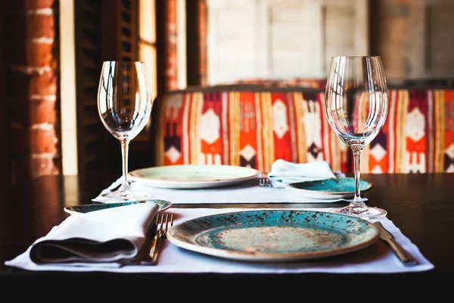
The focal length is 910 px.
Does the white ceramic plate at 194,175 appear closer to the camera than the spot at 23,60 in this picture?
yes
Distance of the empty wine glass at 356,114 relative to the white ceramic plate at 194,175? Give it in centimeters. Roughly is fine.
Going straight from the white ceramic plate at 194,175 to the empty wine glass at 356,114 covers 60 cm.
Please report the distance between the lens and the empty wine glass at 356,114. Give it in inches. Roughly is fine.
The distance from the camera to the empty wine glass at 356,114 is 52 in.
